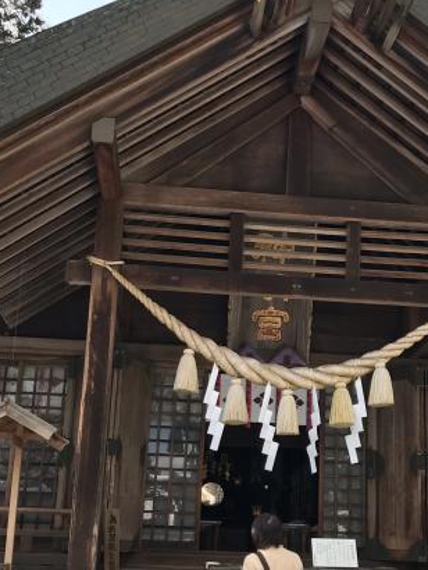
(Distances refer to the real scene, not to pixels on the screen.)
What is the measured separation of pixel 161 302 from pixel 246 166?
247cm

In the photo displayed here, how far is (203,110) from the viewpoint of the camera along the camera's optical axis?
8.32 metres

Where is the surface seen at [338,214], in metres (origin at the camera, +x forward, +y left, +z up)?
(8.14, -1.14, 0.64)

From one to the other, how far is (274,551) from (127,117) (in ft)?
12.3

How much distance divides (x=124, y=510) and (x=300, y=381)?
3.40m

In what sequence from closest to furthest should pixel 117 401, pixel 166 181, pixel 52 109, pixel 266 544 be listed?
pixel 266 544 < pixel 52 109 < pixel 166 181 < pixel 117 401

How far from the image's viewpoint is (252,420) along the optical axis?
28.3ft

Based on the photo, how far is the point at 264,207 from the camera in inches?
320

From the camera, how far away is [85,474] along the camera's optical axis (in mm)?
7145

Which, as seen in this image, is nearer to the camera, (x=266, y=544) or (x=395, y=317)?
(x=266, y=544)

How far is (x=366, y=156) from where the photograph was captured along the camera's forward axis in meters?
8.73

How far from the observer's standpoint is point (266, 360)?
28.2ft

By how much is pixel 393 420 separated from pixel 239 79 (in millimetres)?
4626

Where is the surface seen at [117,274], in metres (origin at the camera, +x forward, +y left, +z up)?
(7.66, 0.81, 0.09)

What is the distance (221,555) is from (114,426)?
188 centimetres

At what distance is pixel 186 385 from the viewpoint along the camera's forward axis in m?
7.85

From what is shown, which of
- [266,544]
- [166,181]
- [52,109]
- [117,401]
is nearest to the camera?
[266,544]

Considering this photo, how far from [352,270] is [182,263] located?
1577 mm

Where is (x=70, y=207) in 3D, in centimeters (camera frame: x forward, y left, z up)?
(834, 131, 70)

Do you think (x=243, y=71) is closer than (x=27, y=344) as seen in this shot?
Yes

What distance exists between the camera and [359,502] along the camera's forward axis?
34.1ft

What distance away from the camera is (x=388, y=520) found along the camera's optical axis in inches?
400

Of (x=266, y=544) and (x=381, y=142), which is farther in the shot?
(x=381, y=142)
